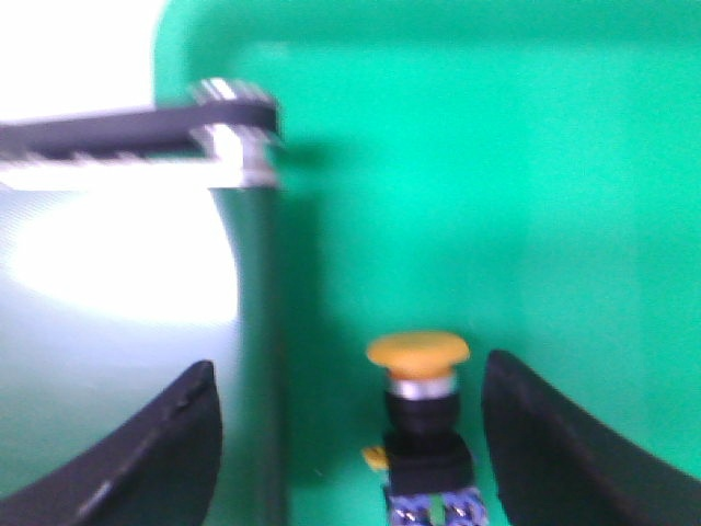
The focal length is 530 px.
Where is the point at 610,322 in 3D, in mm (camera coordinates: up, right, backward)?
(-30, 108, -229)

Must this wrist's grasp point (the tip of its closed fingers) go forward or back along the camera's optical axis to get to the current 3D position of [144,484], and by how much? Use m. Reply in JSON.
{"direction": "back", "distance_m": 0.041}

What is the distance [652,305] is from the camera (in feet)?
0.750

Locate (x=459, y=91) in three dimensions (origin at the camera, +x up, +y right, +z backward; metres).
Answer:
(0.067, 0.044, -0.226)

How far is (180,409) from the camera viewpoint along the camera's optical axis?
3.58 inches

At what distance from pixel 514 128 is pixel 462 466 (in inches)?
5.40

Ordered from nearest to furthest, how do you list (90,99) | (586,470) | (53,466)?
1. (586,470)
2. (53,466)
3. (90,99)

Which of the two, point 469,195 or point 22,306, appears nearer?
point 22,306

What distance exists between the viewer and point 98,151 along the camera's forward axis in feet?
0.584

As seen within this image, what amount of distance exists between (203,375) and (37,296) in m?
0.110

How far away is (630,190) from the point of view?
23.0 centimetres

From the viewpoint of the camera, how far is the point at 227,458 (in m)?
0.182

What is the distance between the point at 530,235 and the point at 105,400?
0.574 ft

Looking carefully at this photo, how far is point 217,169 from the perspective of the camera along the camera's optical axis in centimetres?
17.7

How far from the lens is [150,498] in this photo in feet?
0.256

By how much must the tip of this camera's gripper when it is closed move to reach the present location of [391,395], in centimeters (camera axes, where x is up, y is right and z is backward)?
(-2.5, 1.4, -9.4)

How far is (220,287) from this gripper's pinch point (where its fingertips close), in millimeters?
81

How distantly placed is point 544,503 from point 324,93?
7.02 inches

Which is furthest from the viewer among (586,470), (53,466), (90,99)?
(90,99)

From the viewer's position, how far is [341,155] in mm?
226

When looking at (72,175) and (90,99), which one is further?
(90,99)

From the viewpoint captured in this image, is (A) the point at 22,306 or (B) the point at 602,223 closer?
(A) the point at 22,306

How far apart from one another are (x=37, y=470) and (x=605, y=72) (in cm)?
26.1

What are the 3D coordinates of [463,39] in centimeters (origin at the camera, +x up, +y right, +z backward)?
(8.7, 4.5, -22.1)

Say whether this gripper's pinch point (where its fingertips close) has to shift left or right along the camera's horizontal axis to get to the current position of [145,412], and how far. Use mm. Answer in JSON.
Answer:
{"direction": "left", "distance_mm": 36}

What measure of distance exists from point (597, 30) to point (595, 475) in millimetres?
206

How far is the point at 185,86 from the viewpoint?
203 mm
